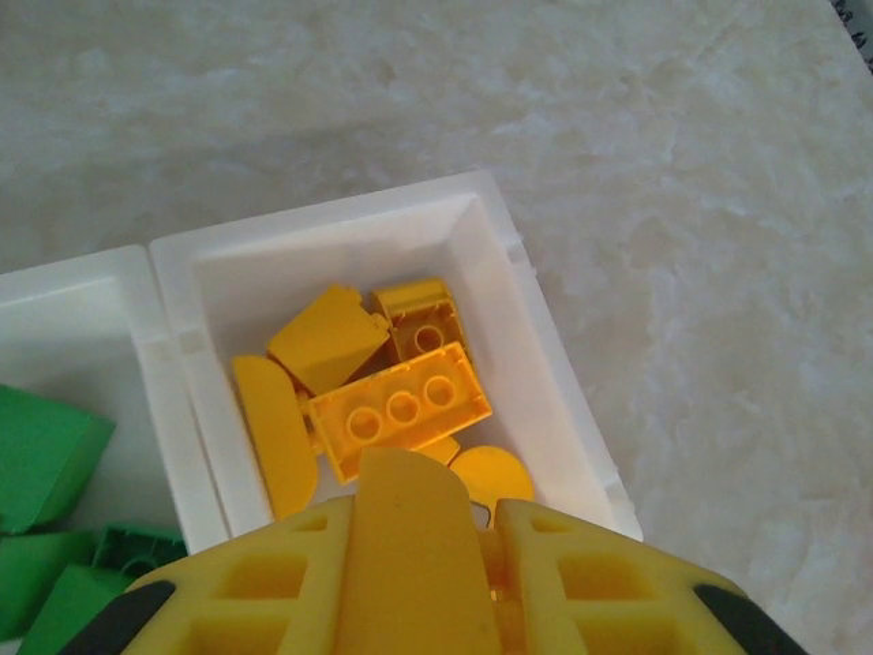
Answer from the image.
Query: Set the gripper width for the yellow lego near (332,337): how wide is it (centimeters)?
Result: 4 cm
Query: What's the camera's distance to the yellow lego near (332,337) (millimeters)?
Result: 213 mm
